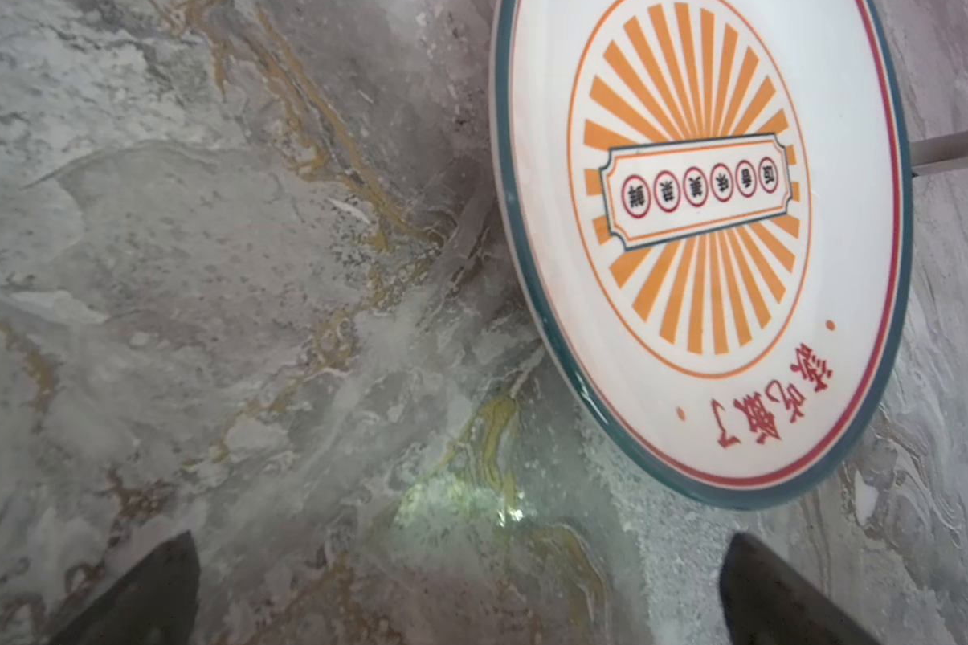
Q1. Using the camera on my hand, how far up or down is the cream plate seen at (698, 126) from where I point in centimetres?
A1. 4.2 up

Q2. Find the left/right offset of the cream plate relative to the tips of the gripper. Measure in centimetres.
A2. 8.1 to the right

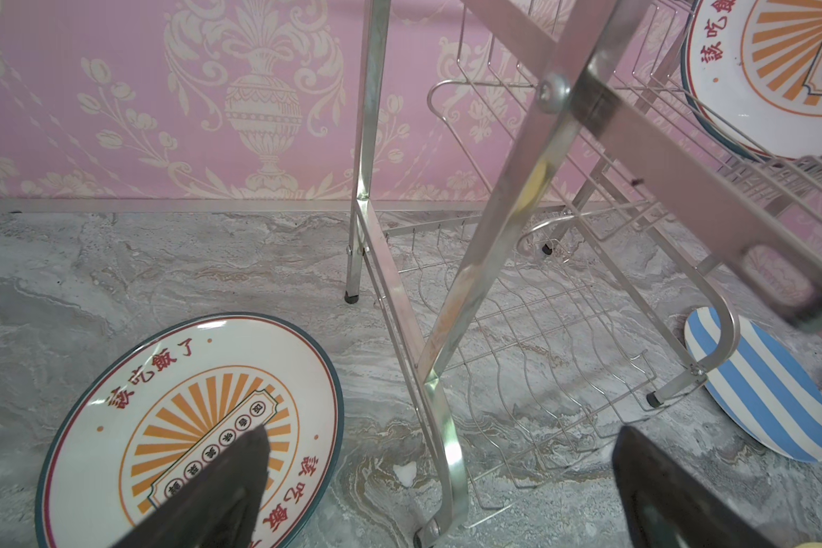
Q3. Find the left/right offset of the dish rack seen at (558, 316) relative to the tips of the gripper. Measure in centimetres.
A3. 16.0 to the right

